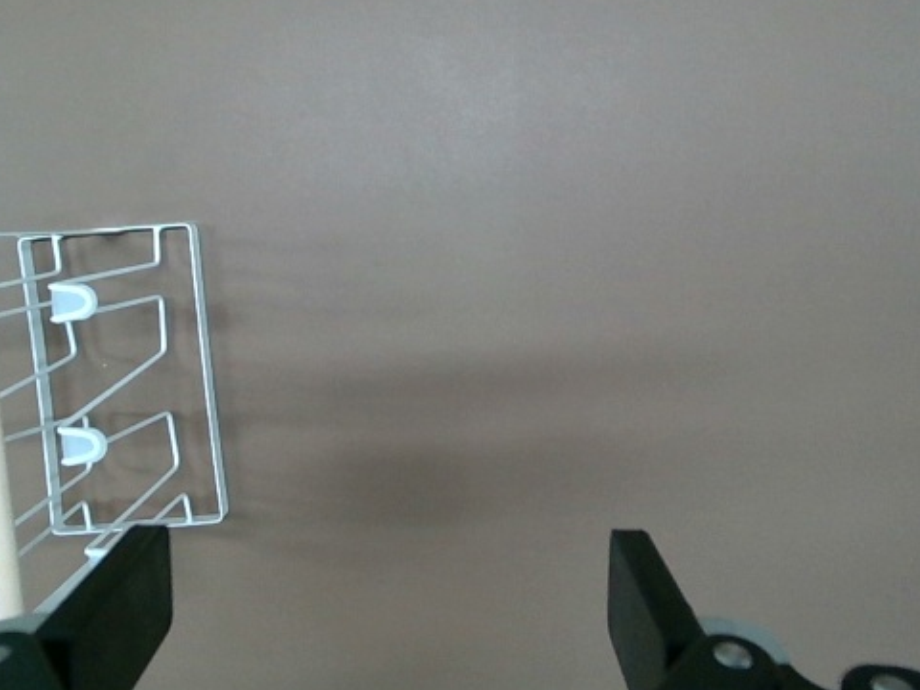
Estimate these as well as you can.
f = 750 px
Are my finger tips less than 0.7 metres off from the rack at x=202, y=367? Format: JSON
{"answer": true}
